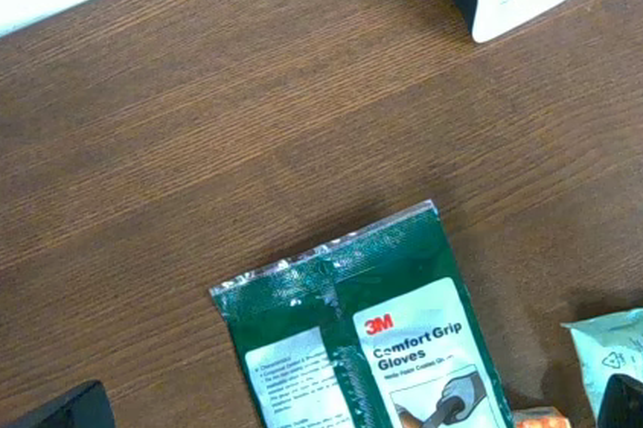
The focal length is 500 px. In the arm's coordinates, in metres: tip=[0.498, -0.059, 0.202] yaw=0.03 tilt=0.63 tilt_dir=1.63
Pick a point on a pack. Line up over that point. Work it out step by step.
Pack: at (374, 380)
Spot straight below the gripper: (362, 347)
Gap right in the image ~ 0.006 m
Gap up in the image ~ -0.017 m
Image right, in the arm's axes = (cos(yaw), sin(yaw)) = (cos(0.03), sin(0.03)) = (1.000, 0.030)
Image up, in the arm's axes = (-sin(yaw), cos(yaw)) = (-0.030, 1.000)
Move = gap right * image right + gap up * image up = 0.006 * (1.000, 0.030) + (-0.017) * (-0.030, 1.000) = (0.007, -0.017) m
Goal = tip + move = (0.498, -0.059) + (0.007, -0.017) = (0.505, -0.076) m
Distance to move = sqrt(0.007**2 + (-0.017)**2) = 0.018 m
Lined up already (within 0.02 m)? 0.018 < 0.02, so yes
